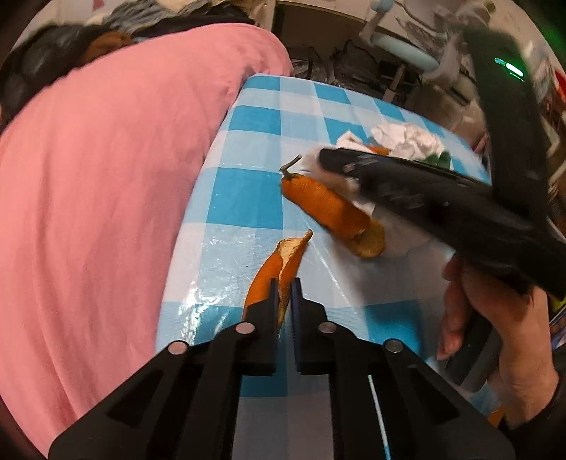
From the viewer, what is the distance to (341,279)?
14.4 centimetres

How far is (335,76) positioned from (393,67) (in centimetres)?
48.7

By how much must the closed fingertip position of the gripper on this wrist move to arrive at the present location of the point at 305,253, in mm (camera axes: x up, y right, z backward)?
(19, 16, -19)

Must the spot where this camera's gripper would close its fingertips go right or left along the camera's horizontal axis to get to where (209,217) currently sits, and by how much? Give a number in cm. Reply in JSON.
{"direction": "left", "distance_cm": 5.1}

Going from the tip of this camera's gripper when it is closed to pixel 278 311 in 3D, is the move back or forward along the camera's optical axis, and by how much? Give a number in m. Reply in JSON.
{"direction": "back", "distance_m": 0.042}

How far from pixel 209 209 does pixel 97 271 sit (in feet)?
0.305

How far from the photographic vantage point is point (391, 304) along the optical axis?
14.0cm

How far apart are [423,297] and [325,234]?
10.1cm

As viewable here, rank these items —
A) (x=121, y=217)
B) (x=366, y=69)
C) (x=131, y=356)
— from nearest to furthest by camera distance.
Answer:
(x=131, y=356)
(x=121, y=217)
(x=366, y=69)

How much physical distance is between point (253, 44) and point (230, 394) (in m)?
0.549

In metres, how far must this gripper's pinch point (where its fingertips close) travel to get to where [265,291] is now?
0.017

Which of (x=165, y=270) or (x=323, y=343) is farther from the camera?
(x=165, y=270)

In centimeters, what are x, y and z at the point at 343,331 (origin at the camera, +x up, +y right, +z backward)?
(-3.8, 2.3, -7.4)

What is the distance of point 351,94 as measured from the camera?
0.305m

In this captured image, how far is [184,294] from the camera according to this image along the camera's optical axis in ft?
0.396

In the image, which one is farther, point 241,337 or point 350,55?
point 350,55

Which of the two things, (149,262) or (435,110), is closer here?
(149,262)

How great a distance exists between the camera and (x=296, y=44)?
1.095 metres

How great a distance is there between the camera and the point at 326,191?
0.159m

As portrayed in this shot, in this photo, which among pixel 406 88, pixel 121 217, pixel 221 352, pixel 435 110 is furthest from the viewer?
pixel 406 88

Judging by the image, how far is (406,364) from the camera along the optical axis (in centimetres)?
5.1

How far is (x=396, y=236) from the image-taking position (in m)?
0.148

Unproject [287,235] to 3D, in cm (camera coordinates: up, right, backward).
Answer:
(-0.4, 0.4, -15.5)

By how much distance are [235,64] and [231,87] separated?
0.235 feet

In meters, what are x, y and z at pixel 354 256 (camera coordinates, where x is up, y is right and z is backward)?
(-0.020, 0.054, -0.156)

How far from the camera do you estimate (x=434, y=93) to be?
0.765m

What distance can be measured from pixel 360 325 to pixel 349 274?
0.122ft
